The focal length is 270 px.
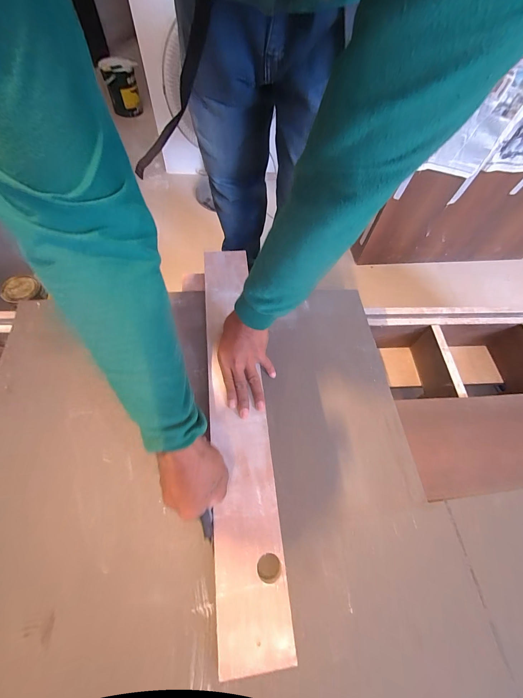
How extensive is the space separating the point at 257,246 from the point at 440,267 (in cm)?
88.6

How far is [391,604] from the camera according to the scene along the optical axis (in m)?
0.402

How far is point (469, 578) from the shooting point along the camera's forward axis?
1.396ft

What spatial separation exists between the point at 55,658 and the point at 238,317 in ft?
1.657

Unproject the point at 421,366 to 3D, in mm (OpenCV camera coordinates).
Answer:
(420, 45, 722)

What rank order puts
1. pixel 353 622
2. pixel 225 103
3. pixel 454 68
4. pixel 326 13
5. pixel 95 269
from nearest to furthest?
pixel 454 68, pixel 95 269, pixel 326 13, pixel 353 622, pixel 225 103

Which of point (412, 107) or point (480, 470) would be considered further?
point (480, 470)

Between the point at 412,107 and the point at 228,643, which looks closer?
the point at 412,107

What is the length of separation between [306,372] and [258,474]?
0.705 ft

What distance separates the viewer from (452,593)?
1.361 feet

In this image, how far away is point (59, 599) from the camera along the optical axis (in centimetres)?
37.3

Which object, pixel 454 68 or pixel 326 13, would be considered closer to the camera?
pixel 454 68

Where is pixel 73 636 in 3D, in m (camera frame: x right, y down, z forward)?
(-0.245, 0.373, 0.357)

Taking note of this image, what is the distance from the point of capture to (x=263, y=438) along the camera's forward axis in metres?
0.469

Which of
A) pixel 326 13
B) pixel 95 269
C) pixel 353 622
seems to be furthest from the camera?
pixel 353 622

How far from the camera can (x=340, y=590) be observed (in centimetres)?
40.0

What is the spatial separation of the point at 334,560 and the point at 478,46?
0.551m

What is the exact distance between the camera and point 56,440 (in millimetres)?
471

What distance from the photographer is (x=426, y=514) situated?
462 millimetres

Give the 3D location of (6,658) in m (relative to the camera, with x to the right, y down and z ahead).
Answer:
(-0.320, 0.389, 0.345)

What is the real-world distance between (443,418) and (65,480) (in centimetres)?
69.1

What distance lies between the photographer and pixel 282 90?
0.425 metres

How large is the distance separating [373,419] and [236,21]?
25.50 inches
